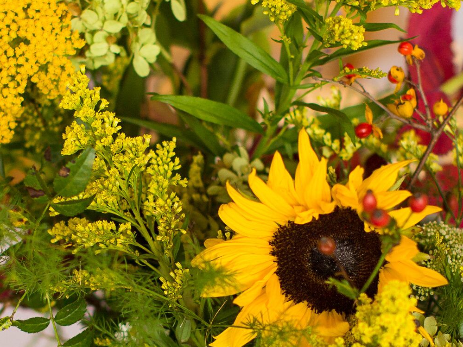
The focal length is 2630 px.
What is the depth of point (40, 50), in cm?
127.4
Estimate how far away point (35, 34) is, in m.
1.273
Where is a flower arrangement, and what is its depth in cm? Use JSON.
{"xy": [144, 164], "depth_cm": 130.1}
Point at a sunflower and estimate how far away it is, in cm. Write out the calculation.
Position in the image: (309, 255)
Opposite edges: (217, 345), (396, 166)
Size in pixels = √((396 − 217)² + (345 − 166)²) = 253 px
Actual size ≈ 12.1 cm
Depth = focal length × actual size ÷ size in pixels = 2630 × 12.1 ÷ 253 = 125.8 cm
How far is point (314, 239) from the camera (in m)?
1.246
